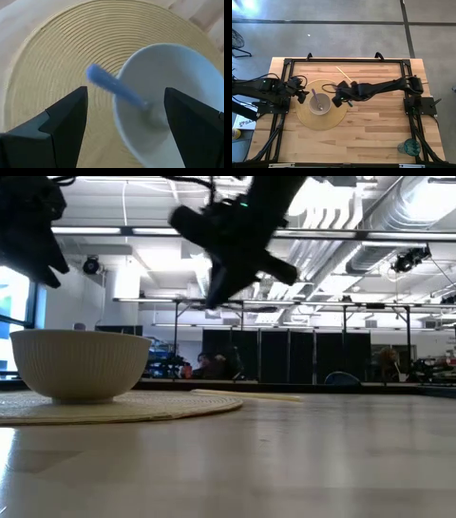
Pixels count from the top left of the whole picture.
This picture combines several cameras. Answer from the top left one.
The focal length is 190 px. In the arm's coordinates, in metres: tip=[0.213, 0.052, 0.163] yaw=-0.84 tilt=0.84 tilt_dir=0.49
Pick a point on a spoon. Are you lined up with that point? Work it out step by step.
Spoon: at (114, 86)
Where the gripper would land, going straight down: (87, 133)
Offset right in the image: about 0.014 m
Offset up in the image: about 0.038 m
Image right, in the arm's axes = (cos(yaw), sin(yaw)) = (cos(-0.84), sin(-0.84)) = (0.667, -0.745)
Image up, in the arm's axes = (-sin(yaw), cos(yaw)) = (0.745, 0.667)
Move = offset right * image right + offset up * image up = 0.014 * (0.667, -0.745) + 0.038 * (0.745, 0.667) = (0.038, 0.015) m
New position = tip + move = (0.213, 0.052) + (0.038, 0.015) = (0.251, 0.067) m
Distance to move = sqrt(0.038^2 + 0.015^2) = 0.041 m
Lined up (within 0.02 m)? 0.041 >= 0.02, so no
